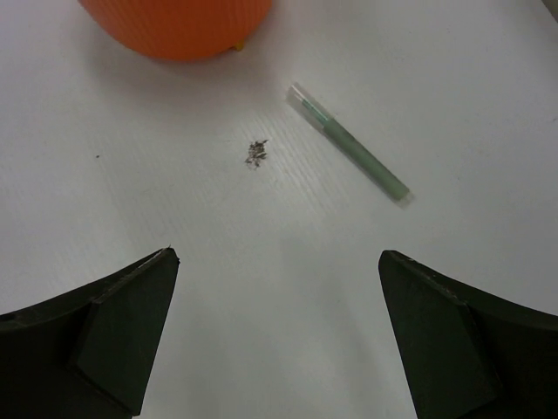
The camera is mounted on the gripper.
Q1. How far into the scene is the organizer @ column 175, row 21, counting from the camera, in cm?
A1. roughly 19.8 centimeters

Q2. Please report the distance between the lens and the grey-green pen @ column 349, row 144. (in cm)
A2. roughly 24.9 centimeters

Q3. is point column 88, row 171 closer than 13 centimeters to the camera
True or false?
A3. false

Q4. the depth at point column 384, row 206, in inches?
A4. roughly 9.6 inches

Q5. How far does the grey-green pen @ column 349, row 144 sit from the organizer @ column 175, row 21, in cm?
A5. roughly 13.7 centimeters

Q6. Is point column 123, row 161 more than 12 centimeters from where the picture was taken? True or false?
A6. true

